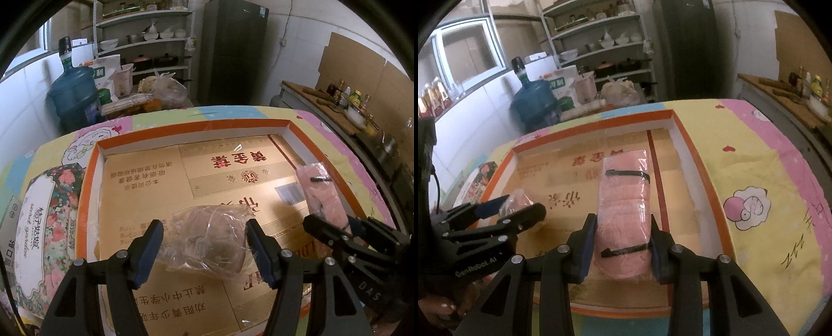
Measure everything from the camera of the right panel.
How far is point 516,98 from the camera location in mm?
719

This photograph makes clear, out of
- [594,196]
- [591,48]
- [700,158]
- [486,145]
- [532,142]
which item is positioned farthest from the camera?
[591,48]

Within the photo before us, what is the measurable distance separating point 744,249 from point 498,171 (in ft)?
1.147

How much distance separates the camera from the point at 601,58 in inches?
60.63

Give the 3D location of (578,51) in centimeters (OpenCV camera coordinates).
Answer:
(-49.7, -142.6, 135.3)

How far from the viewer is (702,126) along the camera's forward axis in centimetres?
22.0

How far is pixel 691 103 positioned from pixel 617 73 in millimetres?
1616

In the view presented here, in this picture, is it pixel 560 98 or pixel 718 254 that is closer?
pixel 718 254

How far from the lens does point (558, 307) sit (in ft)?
0.130

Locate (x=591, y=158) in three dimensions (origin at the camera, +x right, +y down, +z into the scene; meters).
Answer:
(-0.042, -0.025, 0.217)

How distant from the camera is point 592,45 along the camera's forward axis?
1.308 m

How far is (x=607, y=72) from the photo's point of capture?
59.37 inches

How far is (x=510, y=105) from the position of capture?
0.741 metres

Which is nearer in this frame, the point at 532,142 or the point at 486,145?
the point at 532,142

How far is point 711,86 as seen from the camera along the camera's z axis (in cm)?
135.6

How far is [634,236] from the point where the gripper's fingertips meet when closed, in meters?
0.040

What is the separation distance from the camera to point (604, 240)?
95mm

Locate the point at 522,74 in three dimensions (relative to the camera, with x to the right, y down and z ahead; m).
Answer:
(-0.577, -0.592, 0.650)

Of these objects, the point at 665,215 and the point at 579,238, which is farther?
the point at 665,215

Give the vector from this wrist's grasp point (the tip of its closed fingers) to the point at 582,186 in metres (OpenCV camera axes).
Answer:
(-0.047, -0.024, 0.055)

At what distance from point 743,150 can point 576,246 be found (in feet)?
0.723

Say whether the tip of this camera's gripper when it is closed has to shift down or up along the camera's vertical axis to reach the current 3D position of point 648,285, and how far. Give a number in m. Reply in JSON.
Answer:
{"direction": "down", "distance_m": 0.047}

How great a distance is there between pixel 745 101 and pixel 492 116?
1055 mm

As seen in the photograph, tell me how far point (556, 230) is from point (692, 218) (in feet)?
0.441

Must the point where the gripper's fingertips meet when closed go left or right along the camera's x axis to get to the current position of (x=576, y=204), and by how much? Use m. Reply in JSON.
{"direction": "left", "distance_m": 0.051}

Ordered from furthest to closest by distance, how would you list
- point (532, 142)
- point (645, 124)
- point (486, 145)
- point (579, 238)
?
point (486, 145)
point (532, 142)
point (645, 124)
point (579, 238)

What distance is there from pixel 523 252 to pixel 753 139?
0.340 meters
